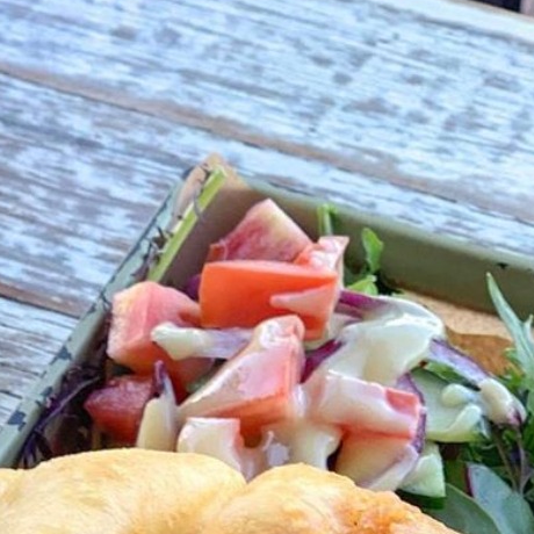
How long is the diced tomato @ column 273, row 289, as best you can tell, in millimeters? Answer: My estimate is 35 millimeters.
